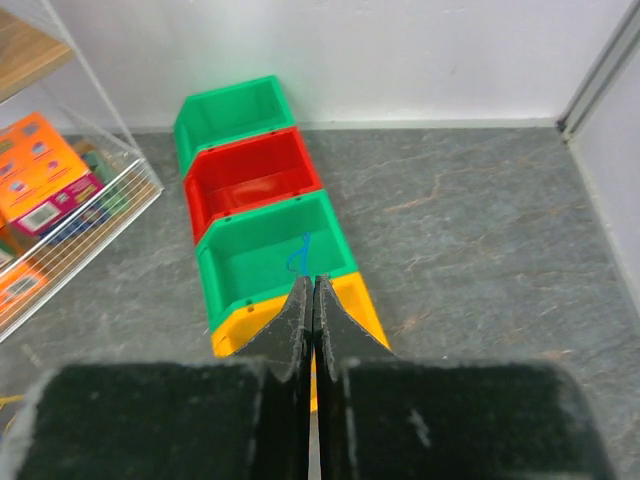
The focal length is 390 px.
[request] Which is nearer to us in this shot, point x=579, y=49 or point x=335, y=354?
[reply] Point x=335, y=354.
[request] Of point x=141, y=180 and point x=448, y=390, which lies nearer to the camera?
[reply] Point x=448, y=390.
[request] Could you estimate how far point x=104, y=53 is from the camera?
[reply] Approximately 58.3 cm.
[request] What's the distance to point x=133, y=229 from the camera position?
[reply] Approximately 56.7 cm.
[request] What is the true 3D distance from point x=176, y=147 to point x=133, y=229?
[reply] Approximately 14.3 cm.
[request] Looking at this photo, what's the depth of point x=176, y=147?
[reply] Approximately 60.5 cm.
